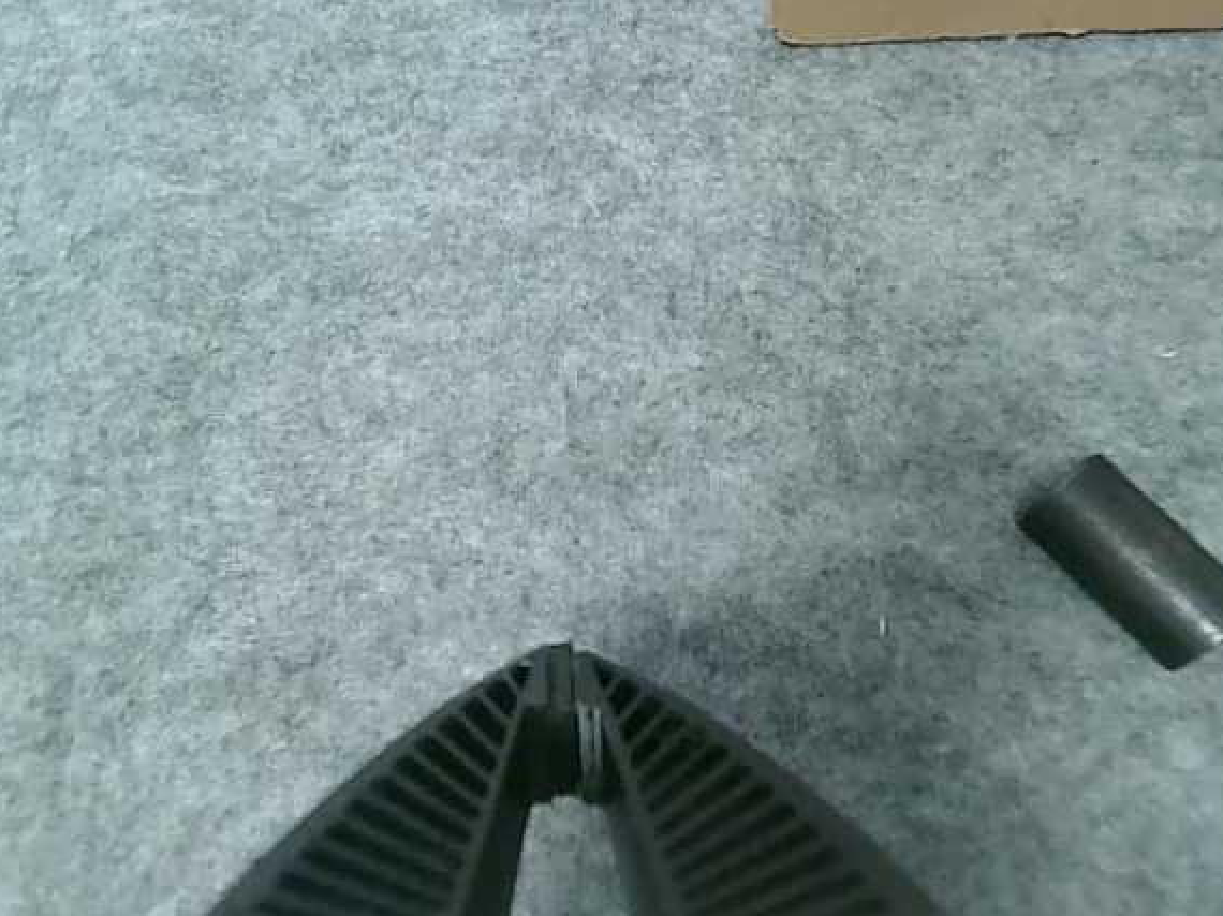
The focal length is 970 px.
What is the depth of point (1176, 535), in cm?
15.8
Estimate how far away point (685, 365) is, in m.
0.191
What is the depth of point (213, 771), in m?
0.165
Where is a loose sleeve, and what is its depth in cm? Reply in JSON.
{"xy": [1136, 560], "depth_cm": 15.7}
